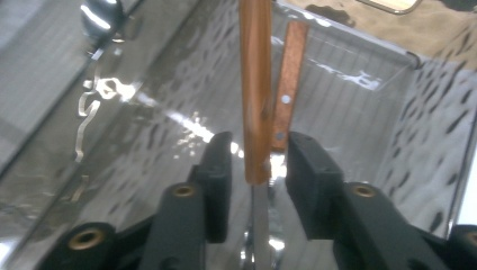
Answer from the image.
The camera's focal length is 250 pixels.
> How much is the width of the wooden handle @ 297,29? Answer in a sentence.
From the image, the width of the wooden handle @ 297,29 is estimated at 1.3 cm.
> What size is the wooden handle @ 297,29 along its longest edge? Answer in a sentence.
The actual length of the wooden handle @ 297,29 is close to 9.8 cm.
